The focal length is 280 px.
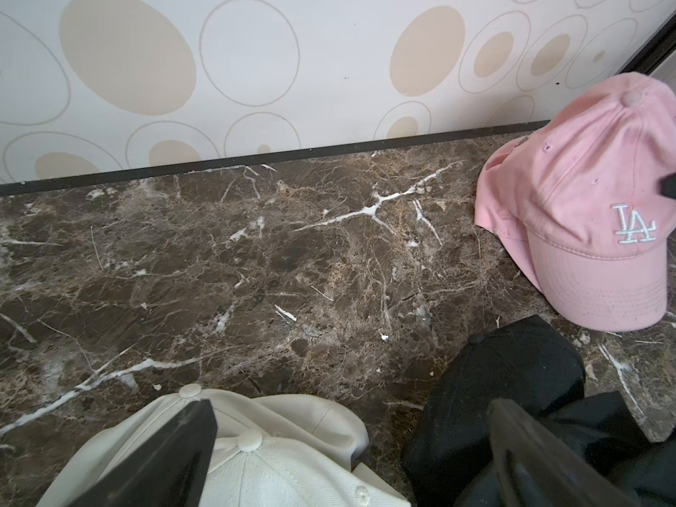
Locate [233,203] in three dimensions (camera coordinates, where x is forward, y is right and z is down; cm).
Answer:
(34.0, -12.2, -5.5)

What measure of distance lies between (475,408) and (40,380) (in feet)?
1.13

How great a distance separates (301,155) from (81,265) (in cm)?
26.6

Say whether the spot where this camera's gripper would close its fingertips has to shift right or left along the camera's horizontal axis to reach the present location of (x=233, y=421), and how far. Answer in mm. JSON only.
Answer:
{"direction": "left", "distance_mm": 76}

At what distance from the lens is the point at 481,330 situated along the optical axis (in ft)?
1.02

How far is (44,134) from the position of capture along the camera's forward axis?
311 millimetres

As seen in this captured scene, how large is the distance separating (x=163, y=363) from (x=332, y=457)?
16.6cm

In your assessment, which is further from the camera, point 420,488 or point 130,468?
point 420,488

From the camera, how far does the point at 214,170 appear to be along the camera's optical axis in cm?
35.8

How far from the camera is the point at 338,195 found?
36.7 cm

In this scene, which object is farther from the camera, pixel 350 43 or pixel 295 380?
pixel 350 43

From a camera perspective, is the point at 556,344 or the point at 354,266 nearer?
the point at 556,344

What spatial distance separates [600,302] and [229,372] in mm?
386

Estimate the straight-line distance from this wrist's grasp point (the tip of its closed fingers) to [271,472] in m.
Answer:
0.10

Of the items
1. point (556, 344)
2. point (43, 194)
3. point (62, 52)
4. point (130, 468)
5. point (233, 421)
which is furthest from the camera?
point (43, 194)

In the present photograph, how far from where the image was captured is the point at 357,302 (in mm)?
306

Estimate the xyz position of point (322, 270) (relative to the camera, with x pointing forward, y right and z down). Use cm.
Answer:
(31.6, -1.7, 1.8)

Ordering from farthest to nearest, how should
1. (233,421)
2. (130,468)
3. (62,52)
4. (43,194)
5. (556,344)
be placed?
(43,194), (62,52), (556,344), (233,421), (130,468)

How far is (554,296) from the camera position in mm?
321

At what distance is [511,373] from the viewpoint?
8.60 inches

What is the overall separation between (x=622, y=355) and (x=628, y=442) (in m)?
0.19

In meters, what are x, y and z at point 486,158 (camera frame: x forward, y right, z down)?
(0.441, 0.237, -0.141)

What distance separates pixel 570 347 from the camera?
23.6cm

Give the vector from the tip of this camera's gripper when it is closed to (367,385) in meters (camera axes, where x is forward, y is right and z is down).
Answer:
(0.174, 0.024, 0.068)

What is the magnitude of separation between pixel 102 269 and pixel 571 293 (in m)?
0.49

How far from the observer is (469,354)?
9.51 inches

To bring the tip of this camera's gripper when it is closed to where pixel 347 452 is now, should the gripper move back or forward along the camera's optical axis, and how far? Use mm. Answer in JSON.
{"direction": "forward", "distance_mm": 105}
